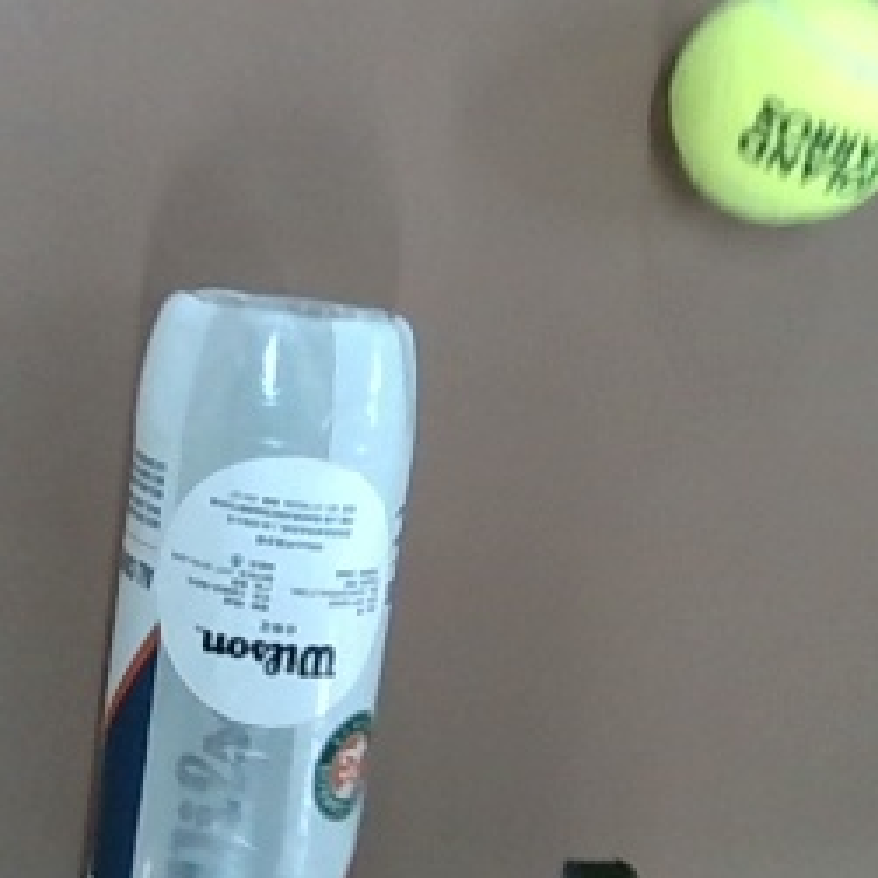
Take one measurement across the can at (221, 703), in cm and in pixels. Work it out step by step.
Real size ≈ 7.1 cm
Endpoints: (106, 689), (374, 722)
Size in pixels = √((374 - 106)² + (722 - 689)²) = 270 px
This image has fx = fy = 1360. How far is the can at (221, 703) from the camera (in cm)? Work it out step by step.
Distance = focal length · real size / size in pixels = 1360 · 7.1 / 270 = 35.8 cm
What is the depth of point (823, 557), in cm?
45.8
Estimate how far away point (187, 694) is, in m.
0.34
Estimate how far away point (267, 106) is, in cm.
38.6
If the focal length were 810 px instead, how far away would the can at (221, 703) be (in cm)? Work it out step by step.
Distance = focal length · real size / size in pixels = 810 · 7.1 / 270 = 21.3 cm
